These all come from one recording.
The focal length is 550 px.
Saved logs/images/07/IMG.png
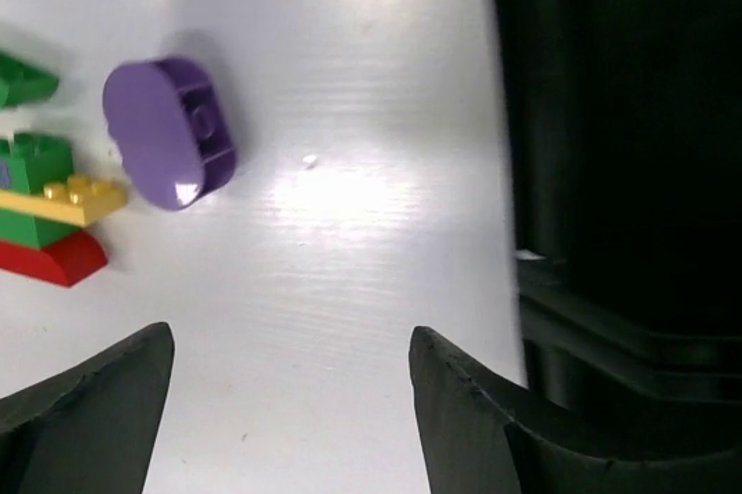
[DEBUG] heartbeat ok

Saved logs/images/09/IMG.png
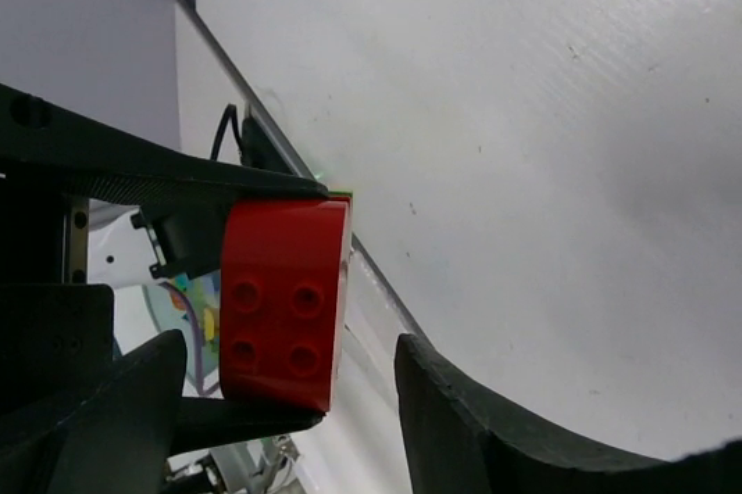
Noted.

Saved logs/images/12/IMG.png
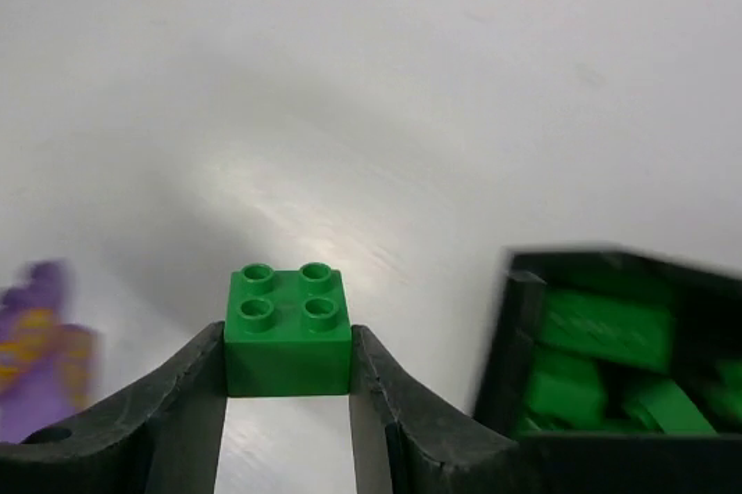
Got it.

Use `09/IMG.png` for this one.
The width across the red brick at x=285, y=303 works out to 32 mm.
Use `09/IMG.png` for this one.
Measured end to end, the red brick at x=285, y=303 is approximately 56 mm.
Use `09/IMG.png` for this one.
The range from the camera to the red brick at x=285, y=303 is 143 mm.
